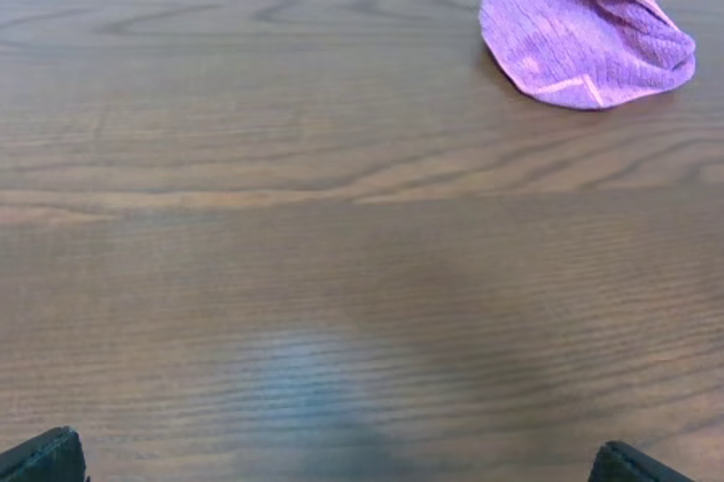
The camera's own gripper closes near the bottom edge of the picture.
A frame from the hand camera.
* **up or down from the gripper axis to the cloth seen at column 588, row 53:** up
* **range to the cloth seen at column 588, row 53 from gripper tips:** 39.1 cm
